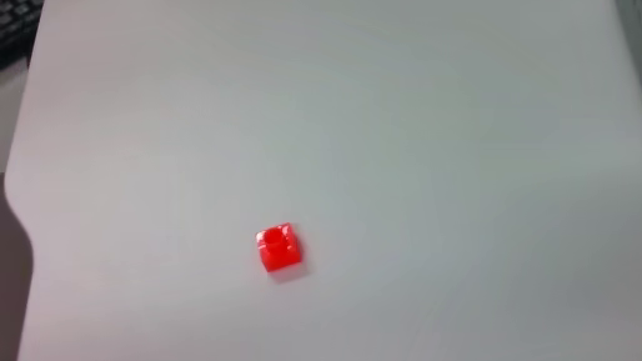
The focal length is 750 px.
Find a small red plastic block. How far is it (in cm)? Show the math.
Position in the image: (279, 246)
Endpoints: (272, 227), (285, 266)
Apparent span = sqrt((285 - 272)^2 + (266 - 227)^2) = 41 px
Actual span ≈ 1.8 cm
Depth = focal length * actual span / apparent span = 750 * 1.8 / 41 = 32.9 cm
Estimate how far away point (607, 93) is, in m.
0.358
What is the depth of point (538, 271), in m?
0.305
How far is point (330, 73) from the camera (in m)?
0.392
